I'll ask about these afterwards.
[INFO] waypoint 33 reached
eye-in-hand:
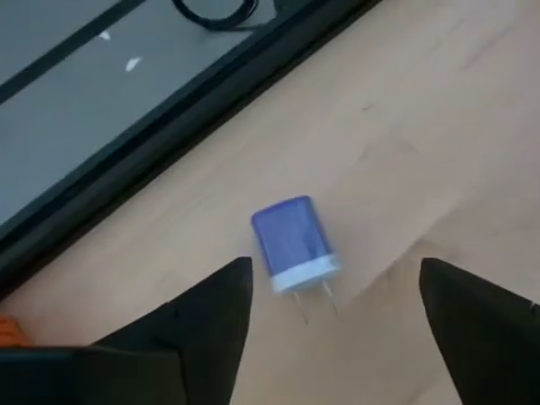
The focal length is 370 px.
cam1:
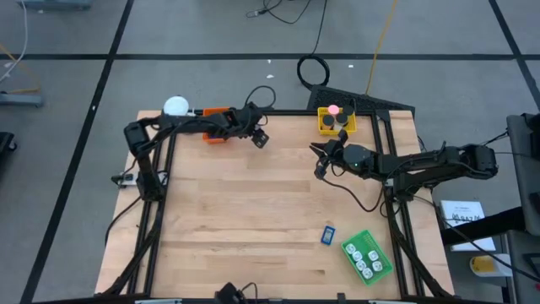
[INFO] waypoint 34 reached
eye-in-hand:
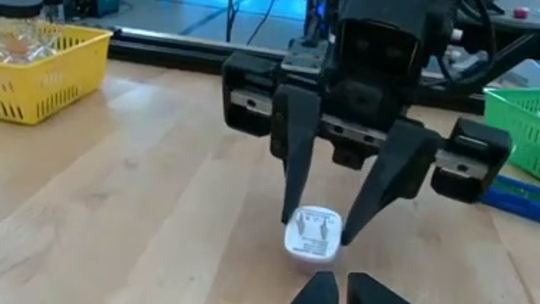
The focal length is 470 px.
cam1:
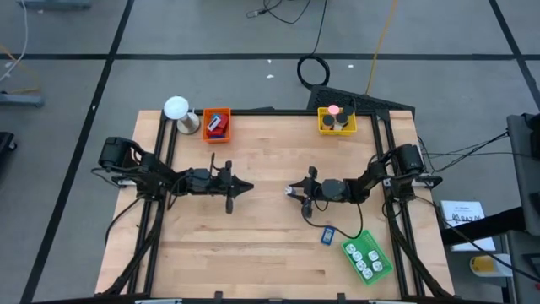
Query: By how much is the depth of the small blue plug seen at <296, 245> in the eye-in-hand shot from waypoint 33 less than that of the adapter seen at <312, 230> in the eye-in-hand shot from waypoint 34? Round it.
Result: 4 in
